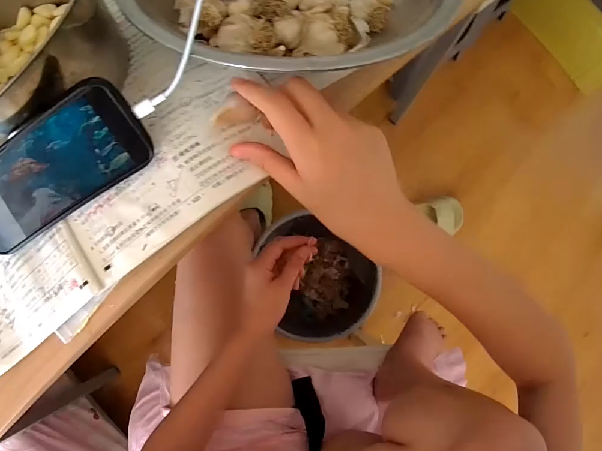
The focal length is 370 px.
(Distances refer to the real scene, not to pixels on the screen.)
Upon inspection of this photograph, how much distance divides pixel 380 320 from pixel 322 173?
2.660ft

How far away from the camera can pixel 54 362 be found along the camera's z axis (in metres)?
0.26

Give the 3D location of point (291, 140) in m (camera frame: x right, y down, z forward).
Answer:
(-0.005, -0.054, 0.232)

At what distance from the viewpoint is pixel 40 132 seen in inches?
7.48

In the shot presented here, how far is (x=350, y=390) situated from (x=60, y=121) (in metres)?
0.53

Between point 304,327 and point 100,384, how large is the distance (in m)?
0.59

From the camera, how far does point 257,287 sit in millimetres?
425

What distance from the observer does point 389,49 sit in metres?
0.21

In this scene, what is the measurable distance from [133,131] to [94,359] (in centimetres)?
92.4

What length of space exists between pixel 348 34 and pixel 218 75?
111mm

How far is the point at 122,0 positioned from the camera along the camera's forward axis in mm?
213

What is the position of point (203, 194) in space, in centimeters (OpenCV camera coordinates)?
(-6.9, -2.2, 25.5)

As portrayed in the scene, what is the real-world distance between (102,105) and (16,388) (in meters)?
0.28

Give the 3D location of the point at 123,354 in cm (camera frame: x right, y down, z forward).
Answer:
(-53.2, 39.2, 98.2)

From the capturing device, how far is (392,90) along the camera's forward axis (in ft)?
3.41

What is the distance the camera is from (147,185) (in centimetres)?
25.2

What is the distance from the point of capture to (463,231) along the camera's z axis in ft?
3.29

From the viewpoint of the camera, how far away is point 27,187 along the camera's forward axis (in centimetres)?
20.8
